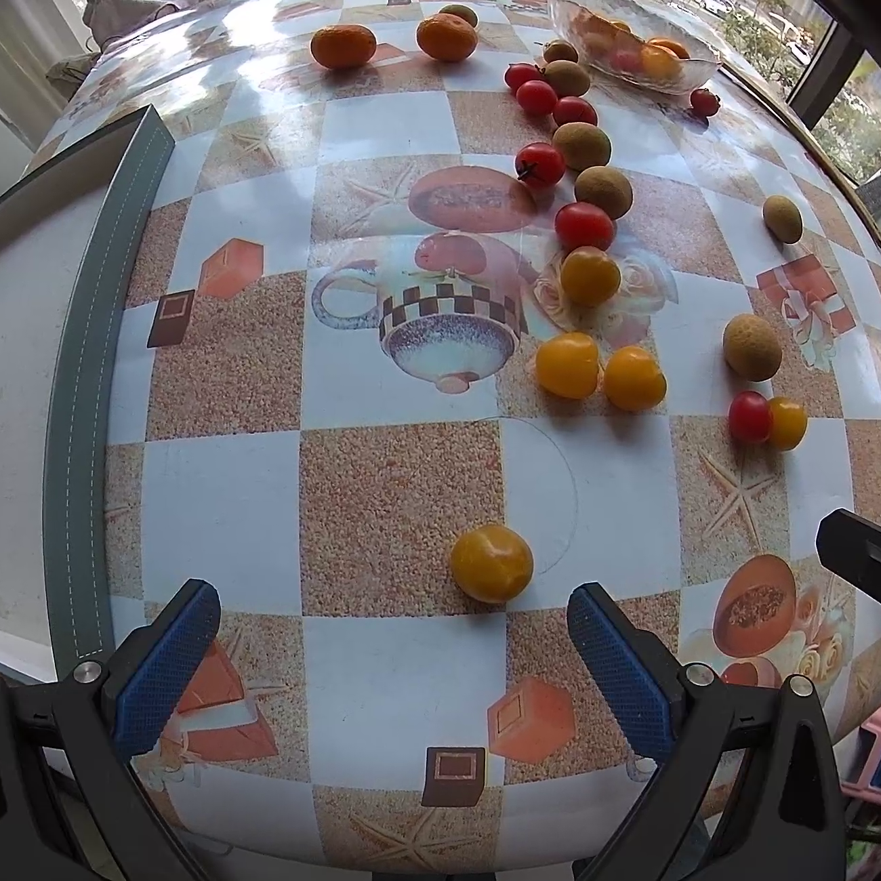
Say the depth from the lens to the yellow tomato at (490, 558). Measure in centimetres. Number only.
11.0
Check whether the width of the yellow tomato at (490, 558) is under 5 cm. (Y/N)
Y.
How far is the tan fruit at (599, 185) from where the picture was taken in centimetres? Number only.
12.1
